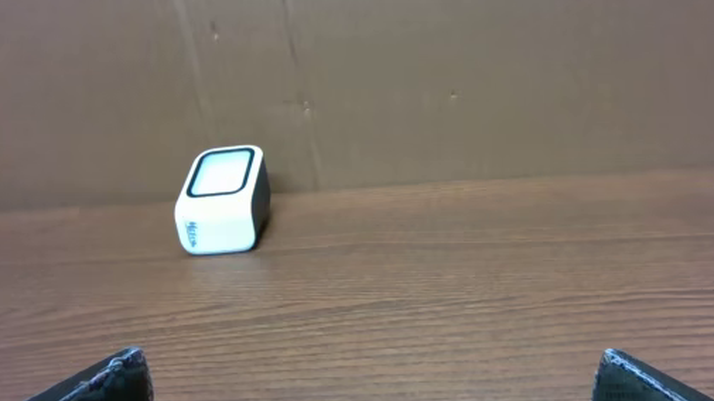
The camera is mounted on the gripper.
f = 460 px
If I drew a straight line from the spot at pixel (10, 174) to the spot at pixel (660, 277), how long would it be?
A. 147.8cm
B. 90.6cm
B
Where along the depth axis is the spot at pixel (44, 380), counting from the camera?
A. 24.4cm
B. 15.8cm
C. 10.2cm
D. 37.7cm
D
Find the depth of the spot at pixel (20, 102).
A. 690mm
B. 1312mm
A
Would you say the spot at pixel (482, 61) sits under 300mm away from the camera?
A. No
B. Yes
A
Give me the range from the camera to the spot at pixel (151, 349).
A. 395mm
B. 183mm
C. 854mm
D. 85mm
A
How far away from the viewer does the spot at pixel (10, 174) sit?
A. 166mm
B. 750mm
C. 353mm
B
